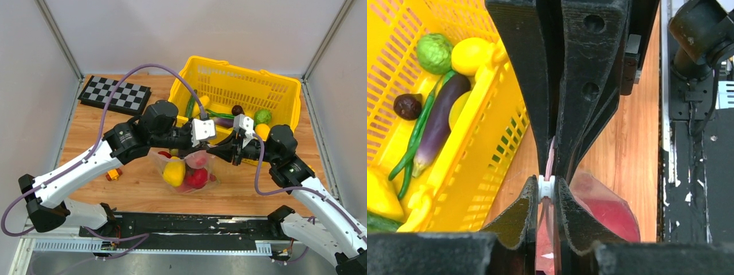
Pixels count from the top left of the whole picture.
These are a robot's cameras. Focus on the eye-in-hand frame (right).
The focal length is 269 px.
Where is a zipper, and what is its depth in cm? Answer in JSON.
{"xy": [550, 162], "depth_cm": 15.1}
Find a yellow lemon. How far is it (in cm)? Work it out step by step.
Location: (470, 55)
Opposite edges: (460, 72), (477, 38)
Size in pixels = sqrt((477 - 460)**2 + (72 - 38)**2) = 38 px
Physical size ~ 6.9 cm
Distance from the camera = focal length * physical size / size in pixels = 269 * 6.9 / 38 = 48.8 cm
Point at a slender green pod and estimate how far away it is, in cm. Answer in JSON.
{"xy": [414, 149], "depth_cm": 48.3}
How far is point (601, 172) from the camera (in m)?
0.45
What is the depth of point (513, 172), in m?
0.48
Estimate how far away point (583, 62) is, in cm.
10.9
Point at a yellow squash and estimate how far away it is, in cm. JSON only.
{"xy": [375, 189], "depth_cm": 45.3}
